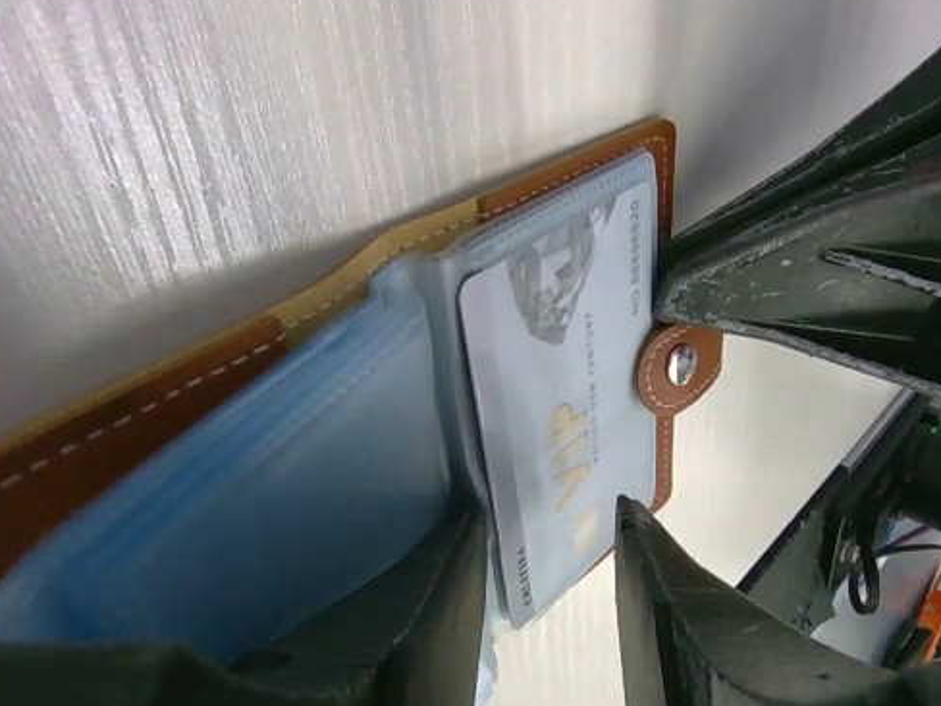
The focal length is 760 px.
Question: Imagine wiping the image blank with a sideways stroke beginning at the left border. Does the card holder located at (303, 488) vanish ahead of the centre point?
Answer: Yes

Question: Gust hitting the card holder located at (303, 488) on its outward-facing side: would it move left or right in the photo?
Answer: Right

